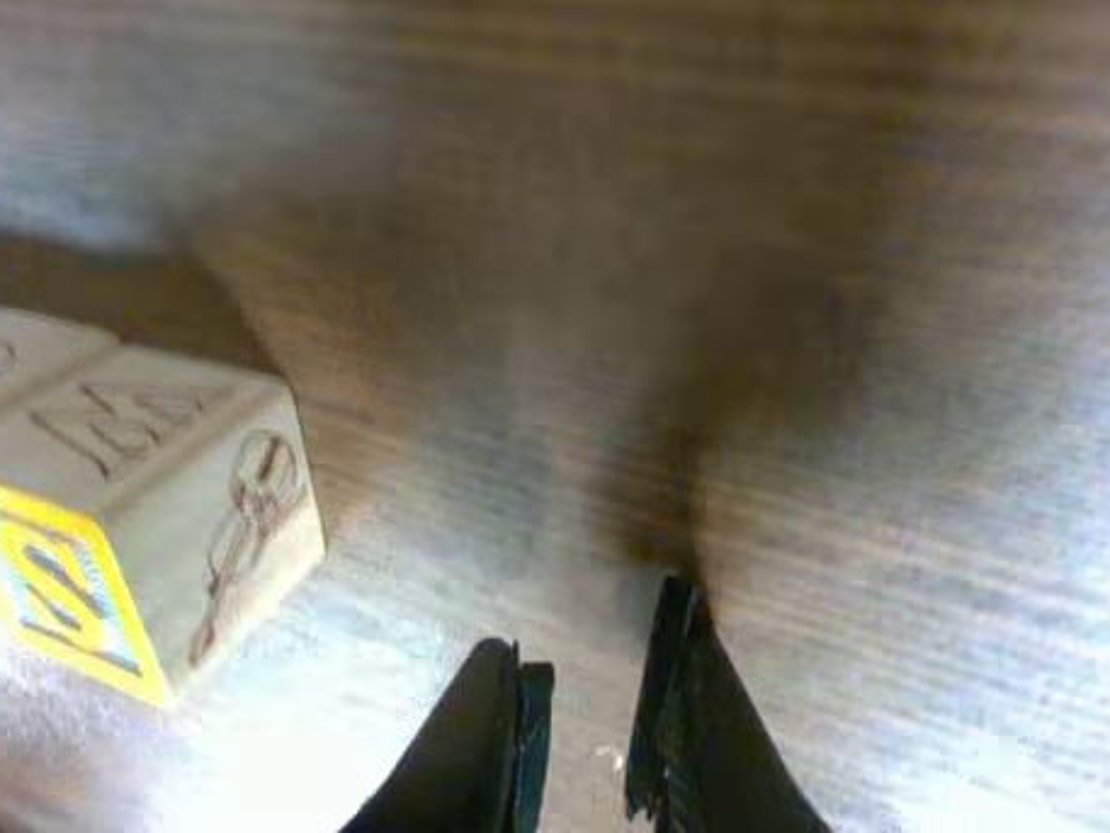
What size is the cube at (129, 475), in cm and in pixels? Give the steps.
True size ≈ 4.0 cm
Edge pixels: (73, 375), (225, 648)
Apparent size = sqrt((225 - 73)^2 + (648 - 375)^2) = 312 px
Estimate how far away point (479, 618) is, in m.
0.111
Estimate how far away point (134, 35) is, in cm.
8.6
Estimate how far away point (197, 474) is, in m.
0.090
